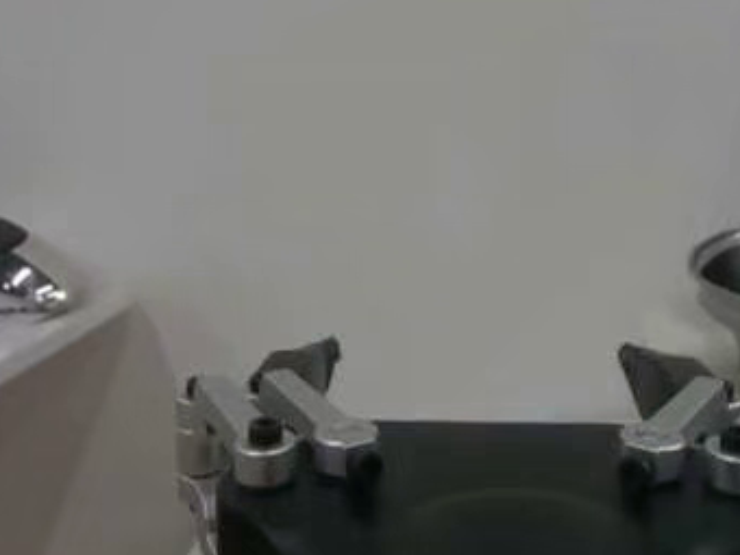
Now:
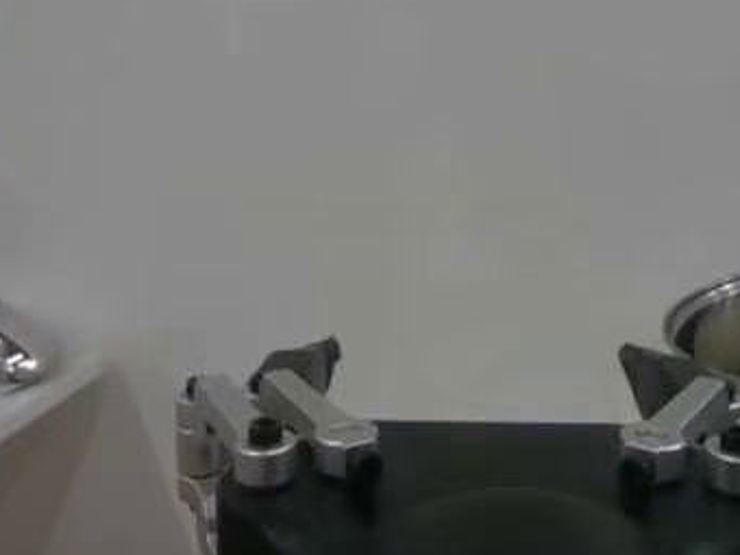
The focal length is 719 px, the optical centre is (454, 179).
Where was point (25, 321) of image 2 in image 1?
[54, 252]
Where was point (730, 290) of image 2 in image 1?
out of view
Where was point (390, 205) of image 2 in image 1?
[413, 147]
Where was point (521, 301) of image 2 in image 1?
[541, 245]
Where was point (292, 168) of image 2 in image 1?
[316, 108]
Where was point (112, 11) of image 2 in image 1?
out of view
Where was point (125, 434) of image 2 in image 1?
[149, 366]
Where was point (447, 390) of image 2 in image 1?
[465, 332]
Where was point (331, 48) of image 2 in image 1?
out of view
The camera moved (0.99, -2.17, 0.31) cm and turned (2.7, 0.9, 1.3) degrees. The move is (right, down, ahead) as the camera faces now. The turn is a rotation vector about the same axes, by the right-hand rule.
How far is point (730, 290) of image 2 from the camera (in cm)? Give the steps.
In image 1: out of view, so can't triangulate
Depth ≈ 49.8 cm
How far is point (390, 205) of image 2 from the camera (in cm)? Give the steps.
In image 1: (413, 147)
Lens distortion: small
Without the rotation = (413, 147) rotated by (-2.7, -0.9, -1.3) degrees = (401, 182)
Shift in y = 182 - 205 = -23 px
Pixels from centre = 182 - 179 = 3 px
Depth = (focal length · move down - pixels from centre · move ahead) / shift = (719 · (-2.17) - 3 · 0.31) / (-23) = (-1560.23 - 0.93) / (-23) = -1561.16 / (-23) = 67.9 cm
